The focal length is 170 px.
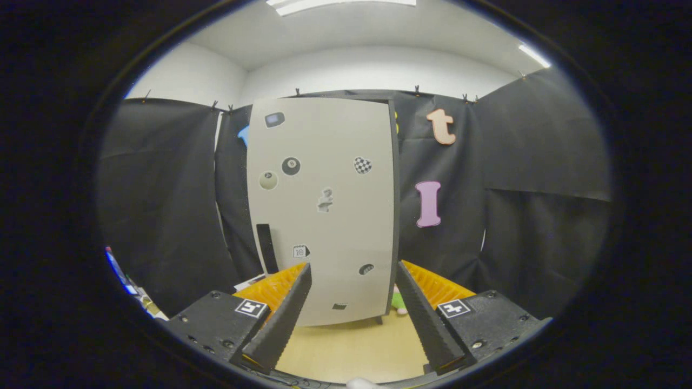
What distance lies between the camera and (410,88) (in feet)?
3.034

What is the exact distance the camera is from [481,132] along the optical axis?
837mm

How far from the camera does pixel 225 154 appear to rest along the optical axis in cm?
95.2

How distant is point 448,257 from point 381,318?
659mm

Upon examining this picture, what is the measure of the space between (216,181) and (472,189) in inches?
67.11

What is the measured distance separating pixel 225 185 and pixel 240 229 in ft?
1.202

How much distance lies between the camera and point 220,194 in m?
0.944

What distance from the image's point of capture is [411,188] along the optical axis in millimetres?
968

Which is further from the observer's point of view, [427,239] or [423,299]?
[427,239]

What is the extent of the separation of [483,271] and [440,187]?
30.56 inches

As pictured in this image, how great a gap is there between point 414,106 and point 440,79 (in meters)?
0.458

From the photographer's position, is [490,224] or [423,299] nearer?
[423,299]

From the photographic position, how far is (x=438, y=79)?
89.3 centimetres

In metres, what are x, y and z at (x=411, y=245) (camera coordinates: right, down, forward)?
(0.374, 0.348, 0.992)

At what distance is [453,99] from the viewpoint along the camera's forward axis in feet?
2.893

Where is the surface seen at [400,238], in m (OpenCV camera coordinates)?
(0.300, 0.290, 0.993)

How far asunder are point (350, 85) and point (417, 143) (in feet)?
2.159

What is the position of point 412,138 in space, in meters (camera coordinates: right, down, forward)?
(0.370, -0.403, 0.947)

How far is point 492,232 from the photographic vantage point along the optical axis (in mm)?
818

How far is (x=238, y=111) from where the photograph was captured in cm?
96.0
